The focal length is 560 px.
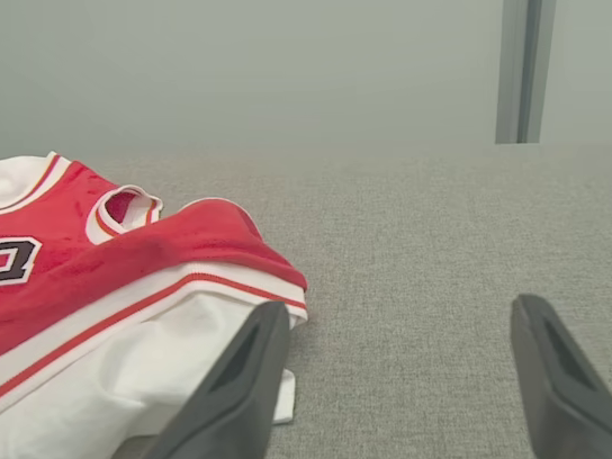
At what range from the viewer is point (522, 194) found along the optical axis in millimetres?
382

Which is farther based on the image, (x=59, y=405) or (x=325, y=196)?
(x=325, y=196)

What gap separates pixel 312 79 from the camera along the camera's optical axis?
0.793 meters

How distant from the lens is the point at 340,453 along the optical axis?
21.1 cm

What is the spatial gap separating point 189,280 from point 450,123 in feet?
2.137

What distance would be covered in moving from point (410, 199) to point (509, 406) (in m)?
0.192

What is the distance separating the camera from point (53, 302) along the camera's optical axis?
221 mm

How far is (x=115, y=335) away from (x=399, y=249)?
0.166 metres

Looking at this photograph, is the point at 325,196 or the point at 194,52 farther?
the point at 194,52

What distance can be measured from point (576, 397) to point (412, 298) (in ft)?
0.685

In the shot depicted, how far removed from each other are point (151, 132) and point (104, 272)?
2.218 feet

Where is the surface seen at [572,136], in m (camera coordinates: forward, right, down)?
(0.781, 0.391, -0.139)

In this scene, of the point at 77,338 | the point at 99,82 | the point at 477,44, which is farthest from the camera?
the point at 99,82

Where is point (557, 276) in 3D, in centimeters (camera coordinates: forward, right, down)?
(28.9, 13.9, 2.6)

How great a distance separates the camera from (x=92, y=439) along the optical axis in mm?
197

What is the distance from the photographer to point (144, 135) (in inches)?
34.24

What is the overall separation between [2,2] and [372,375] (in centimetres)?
79.1

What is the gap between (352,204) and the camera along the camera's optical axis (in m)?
0.385

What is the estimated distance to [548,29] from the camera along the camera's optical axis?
0.718 meters

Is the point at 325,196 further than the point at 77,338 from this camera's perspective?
Yes

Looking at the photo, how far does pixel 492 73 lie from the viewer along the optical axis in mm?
756

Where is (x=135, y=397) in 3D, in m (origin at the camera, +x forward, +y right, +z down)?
(0.205, -0.060, 0.061)

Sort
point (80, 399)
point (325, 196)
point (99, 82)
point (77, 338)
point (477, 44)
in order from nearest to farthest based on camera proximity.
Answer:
point (80, 399), point (77, 338), point (325, 196), point (477, 44), point (99, 82)
